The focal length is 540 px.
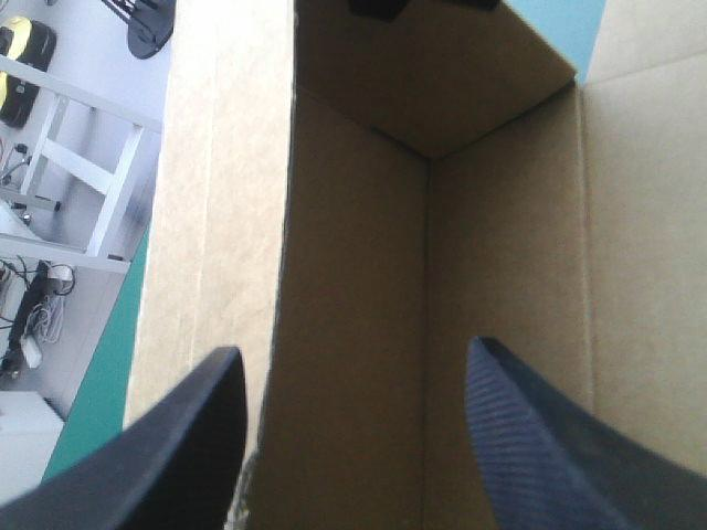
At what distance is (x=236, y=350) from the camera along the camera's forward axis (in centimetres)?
11.3

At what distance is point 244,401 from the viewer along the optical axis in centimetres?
11.6

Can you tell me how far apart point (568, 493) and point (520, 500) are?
22 mm

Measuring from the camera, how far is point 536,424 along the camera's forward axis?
0.268ft

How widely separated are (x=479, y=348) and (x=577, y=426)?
0.098 feet

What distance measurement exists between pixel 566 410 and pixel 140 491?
0.204 ft

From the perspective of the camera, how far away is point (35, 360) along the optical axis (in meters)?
2.128

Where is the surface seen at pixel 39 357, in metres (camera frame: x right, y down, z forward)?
(-1.194, 0.461, 2.129)

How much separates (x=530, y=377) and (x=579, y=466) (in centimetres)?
2.7

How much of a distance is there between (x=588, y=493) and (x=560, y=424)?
0.018 m

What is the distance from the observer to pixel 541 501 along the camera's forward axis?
7.8cm

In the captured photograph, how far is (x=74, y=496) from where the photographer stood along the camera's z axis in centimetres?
6.6

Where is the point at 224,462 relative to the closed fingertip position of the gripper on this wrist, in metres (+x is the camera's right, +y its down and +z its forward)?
(-0.025, 0.010, -0.018)

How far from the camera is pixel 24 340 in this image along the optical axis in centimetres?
218.8

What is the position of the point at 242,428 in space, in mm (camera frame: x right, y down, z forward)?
(-22, 40, 114)

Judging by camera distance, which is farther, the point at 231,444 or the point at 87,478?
the point at 231,444

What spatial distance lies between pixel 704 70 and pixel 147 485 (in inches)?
8.17

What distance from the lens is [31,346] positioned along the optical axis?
85.08 inches

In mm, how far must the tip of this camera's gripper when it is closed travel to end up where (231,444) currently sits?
29

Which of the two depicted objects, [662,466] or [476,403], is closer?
[662,466]

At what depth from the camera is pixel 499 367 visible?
100mm

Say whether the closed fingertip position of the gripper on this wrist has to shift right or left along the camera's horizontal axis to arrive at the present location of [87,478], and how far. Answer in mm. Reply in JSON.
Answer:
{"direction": "left", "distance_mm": 35}

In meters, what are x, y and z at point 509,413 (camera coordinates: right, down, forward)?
(0.027, 0.029, 0.091)

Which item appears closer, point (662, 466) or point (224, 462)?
point (662, 466)
